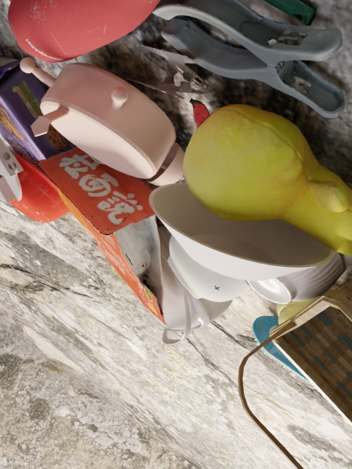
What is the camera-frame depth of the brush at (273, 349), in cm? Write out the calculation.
Opposite edges: (273, 316), (307, 382)
Physical size parallel to the image plane ~ 10.2 cm
Size in pixels = sqrt((307 - 273)**2 + (382 - 316)**2) = 74 px
Focal length ~ 600 px
Depth = focal length * physical size / size in pixels = 600 * 10.2 / 74 = 82.7 cm
